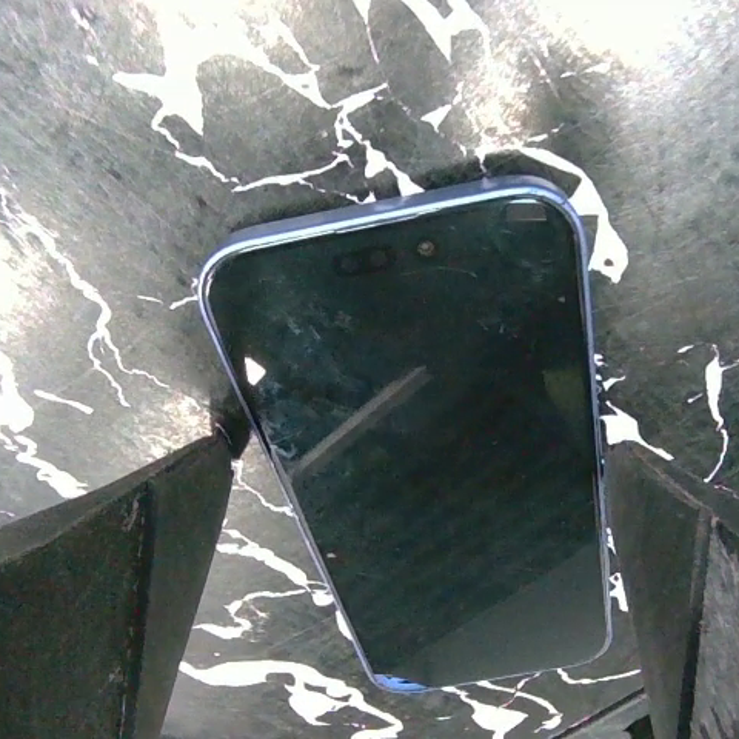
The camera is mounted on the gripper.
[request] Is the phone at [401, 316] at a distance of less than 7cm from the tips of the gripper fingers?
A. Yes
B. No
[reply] A. Yes
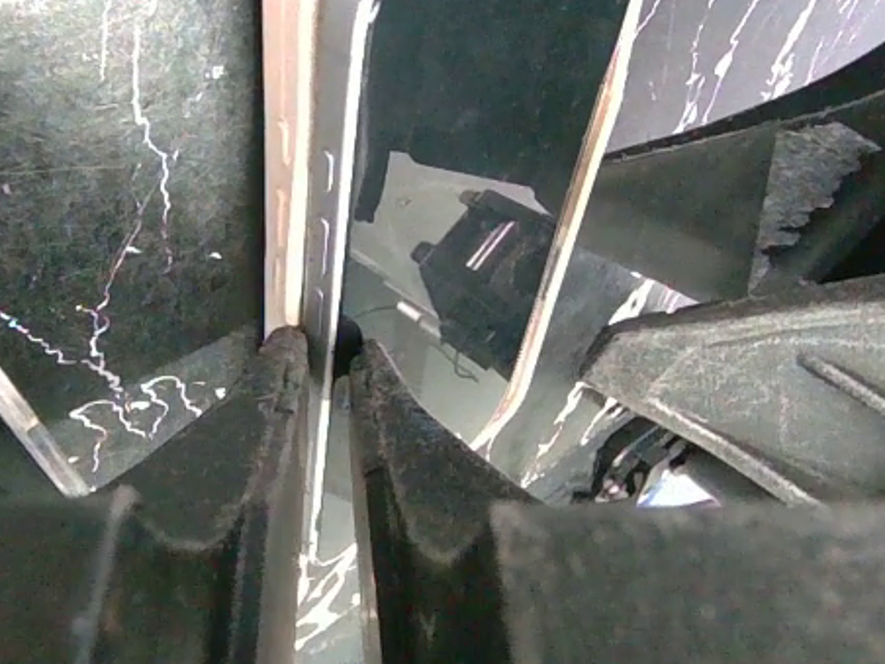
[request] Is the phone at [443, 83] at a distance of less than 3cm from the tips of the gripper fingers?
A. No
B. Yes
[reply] A. No
